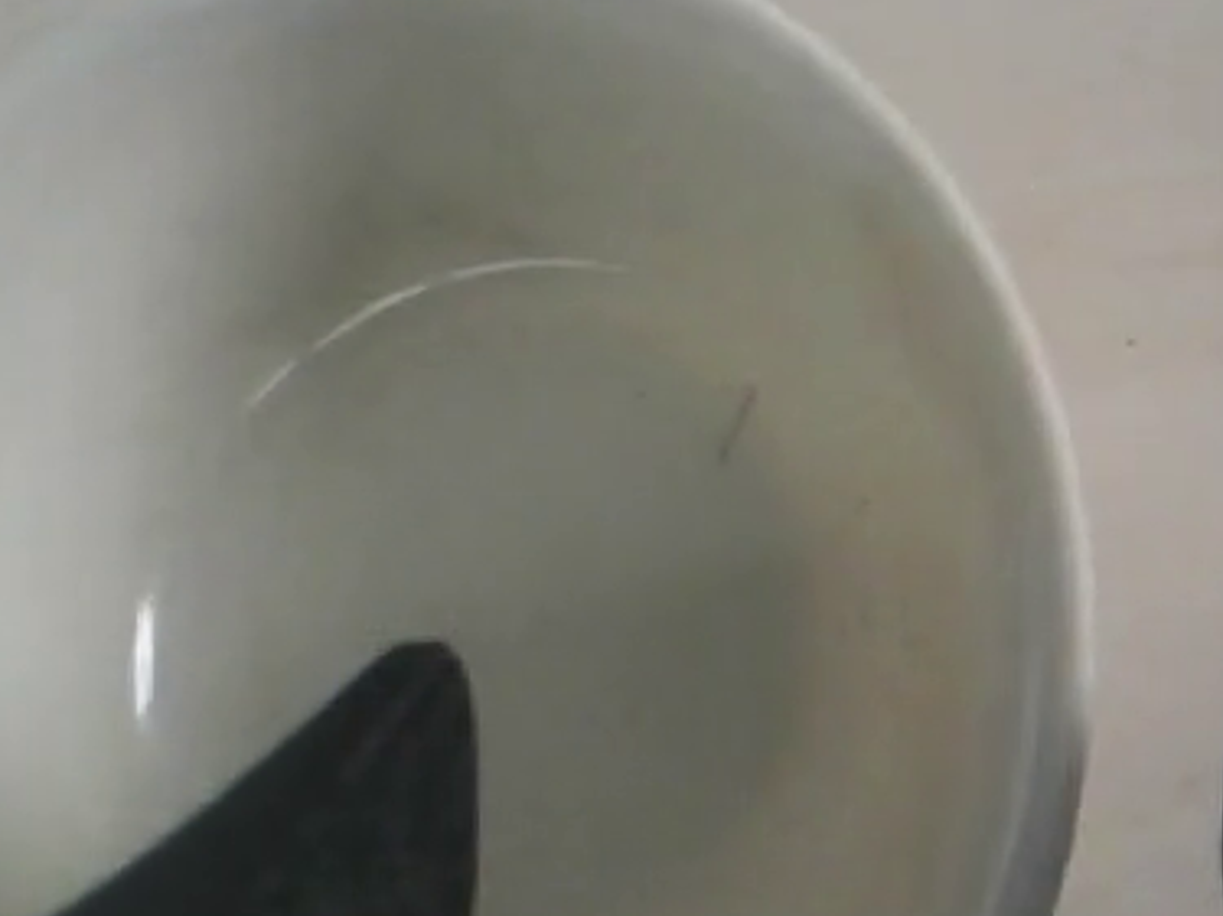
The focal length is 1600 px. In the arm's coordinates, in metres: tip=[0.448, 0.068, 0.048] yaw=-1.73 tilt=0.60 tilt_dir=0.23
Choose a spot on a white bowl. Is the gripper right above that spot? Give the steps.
White bowl: pixel (458, 278)
Going straight down, the gripper lands at: (951, 726)
Offset right in the picture ≈ -0.053 m
Offset up in the picture ≈ 0.047 m
Picture right, in the arm's axes = (cos(yaw), sin(yaw)) = (cos(-1.73), sin(-1.73)) = (-0.159, -0.987)
Picture up, in the arm's axes = (-sin(yaw), cos(yaw)) = (0.987, -0.159)
Move = offset right × picture right + offset up × picture up = -0.053 × (-0.159, -0.987) + 0.047 × (0.987, -0.159) = (0.055, 0.045) m
New position = tip + move = (0.448, 0.068) + (0.055, 0.045) = (0.503, 0.113) m
Distance to move = √(0.055² + 0.045²) = 0.071 m
Lined up (within 0.02 m)? 0.071 ≥ 0.02, so no
